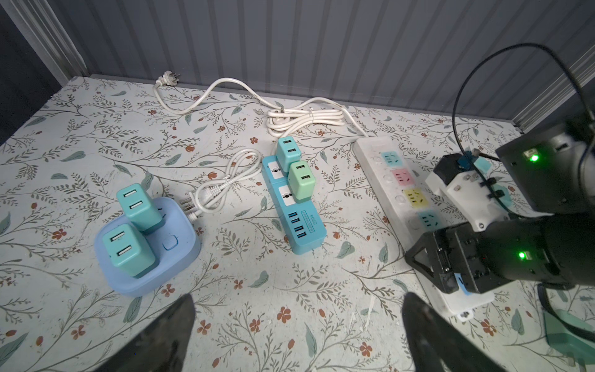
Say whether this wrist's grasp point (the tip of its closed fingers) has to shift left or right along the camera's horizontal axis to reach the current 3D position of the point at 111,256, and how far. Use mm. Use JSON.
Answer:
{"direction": "left", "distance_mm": 180}

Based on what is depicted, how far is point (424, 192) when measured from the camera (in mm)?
363

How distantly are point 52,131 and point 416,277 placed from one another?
64.6 centimetres

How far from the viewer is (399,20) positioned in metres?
0.438

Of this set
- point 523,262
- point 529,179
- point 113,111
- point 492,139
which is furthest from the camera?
point 492,139

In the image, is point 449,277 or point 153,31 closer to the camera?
point 449,277

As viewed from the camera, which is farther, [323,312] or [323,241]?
[323,241]

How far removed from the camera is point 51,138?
0.357 m

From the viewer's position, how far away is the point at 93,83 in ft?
1.467

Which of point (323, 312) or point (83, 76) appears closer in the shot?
point (323, 312)

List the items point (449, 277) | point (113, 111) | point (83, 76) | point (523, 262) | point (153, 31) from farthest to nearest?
point (83, 76), point (153, 31), point (113, 111), point (449, 277), point (523, 262)

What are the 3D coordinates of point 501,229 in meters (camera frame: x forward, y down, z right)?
(0.220, 0.043, 0.215)

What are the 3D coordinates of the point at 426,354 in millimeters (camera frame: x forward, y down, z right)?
(81, 61, 50)

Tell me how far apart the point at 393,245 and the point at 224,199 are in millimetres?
277

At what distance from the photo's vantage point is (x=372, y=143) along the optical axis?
420 mm

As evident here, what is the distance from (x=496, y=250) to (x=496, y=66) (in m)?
0.540

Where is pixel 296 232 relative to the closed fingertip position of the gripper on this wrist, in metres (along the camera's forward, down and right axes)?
(0.196, 0.009, -0.002)

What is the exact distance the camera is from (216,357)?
0.229m

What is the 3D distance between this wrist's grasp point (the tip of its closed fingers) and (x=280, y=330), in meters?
0.193

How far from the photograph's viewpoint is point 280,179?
336 millimetres

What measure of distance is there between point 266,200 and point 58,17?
54.6 centimetres

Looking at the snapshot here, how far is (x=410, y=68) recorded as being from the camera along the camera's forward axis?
51.6 cm

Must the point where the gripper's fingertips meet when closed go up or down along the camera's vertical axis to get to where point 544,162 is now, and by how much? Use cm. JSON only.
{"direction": "up", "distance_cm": 6.8}

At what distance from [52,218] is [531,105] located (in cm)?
109.5

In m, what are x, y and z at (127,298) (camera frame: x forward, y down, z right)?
(0.247, 0.125, -0.203)

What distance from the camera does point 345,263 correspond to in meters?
0.306

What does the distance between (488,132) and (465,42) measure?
0.744 ft
